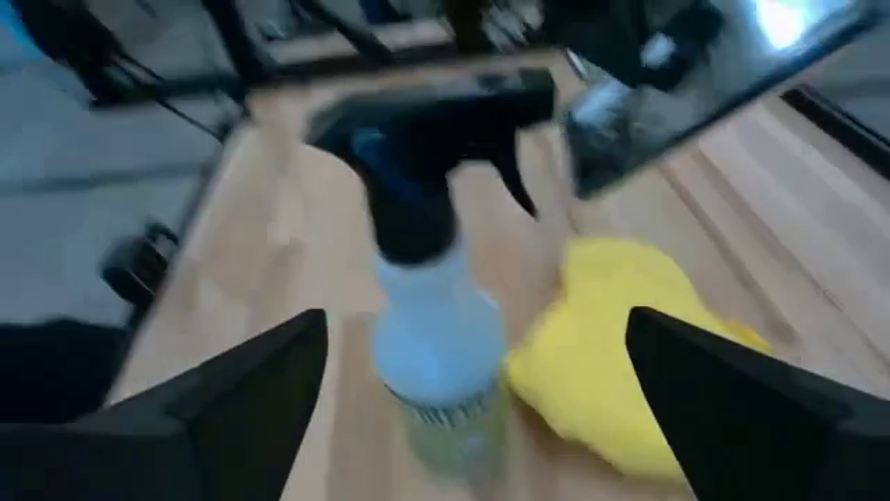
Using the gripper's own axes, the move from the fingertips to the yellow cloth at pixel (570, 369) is 0.070 metres to the right, 0.117 metres down and 0.148 metres forward.
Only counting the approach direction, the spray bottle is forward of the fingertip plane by 0.054 metres.
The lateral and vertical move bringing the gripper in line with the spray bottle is 0.024 metres to the left and 0.040 metres up.
